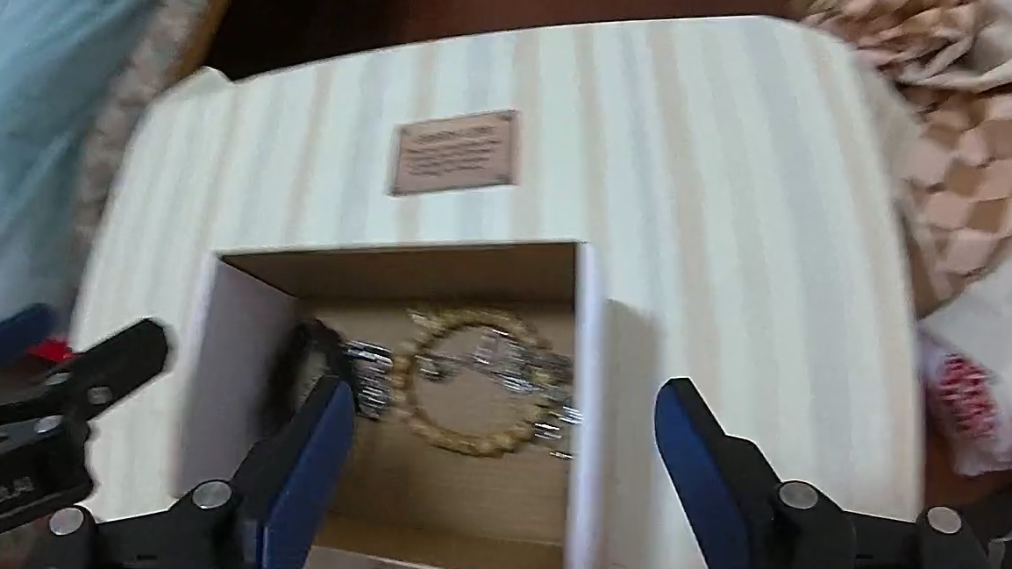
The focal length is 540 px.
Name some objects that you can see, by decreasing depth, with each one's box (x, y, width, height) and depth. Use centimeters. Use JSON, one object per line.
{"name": "brown rectangular tag", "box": [389, 110, 129, 86], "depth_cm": 30.2}
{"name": "black hair tie", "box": [260, 318, 100, 117], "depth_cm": 27.5}
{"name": "beige beaded bracelet", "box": [388, 308, 168, 149], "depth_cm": 26.0}
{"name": "silver chain jewelry", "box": [346, 328, 235, 131], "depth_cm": 24.6}

